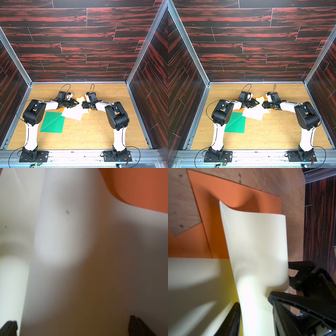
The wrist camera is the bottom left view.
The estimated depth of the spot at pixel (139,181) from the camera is 10.9 cm.
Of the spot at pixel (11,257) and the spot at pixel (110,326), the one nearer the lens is the spot at pixel (110,326).
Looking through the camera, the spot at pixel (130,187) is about 11.0 cm away.
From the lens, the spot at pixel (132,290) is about 10.4 cm away.
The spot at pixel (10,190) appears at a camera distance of 13.3 cm.
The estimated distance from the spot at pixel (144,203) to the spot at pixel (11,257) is 10.4 cm.
